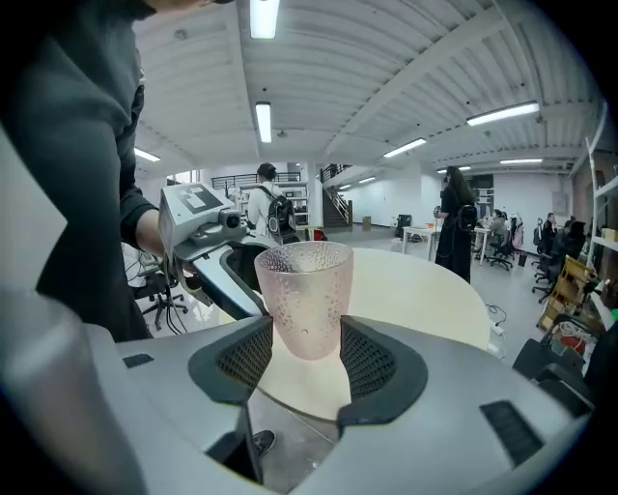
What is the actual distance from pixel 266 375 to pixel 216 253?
0.27 meters

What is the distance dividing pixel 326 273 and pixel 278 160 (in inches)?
193.99

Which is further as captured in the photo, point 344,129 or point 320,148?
point 320,148

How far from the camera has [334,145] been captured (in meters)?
3.52

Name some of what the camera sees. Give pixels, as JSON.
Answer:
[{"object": "backpack", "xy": [281, 215]}]

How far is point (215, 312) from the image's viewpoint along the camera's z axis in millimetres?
1605

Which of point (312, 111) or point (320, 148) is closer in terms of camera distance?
point (312, 111)

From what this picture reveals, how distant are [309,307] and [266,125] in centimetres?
298.2

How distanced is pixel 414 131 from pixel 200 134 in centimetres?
494.3

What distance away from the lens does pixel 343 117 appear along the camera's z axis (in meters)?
2.39

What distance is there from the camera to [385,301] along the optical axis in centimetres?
47.1

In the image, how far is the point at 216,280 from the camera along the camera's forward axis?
129mm

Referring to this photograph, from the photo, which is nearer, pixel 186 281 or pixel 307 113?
pixel 186 281

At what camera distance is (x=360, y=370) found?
0.259ft

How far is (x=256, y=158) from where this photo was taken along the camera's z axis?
3.98 metres

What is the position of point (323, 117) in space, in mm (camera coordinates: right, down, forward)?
(322, -2594, 2406)

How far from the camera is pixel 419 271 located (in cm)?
67.1

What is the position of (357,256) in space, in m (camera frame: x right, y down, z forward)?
(0.359, 0.080, 1.004)
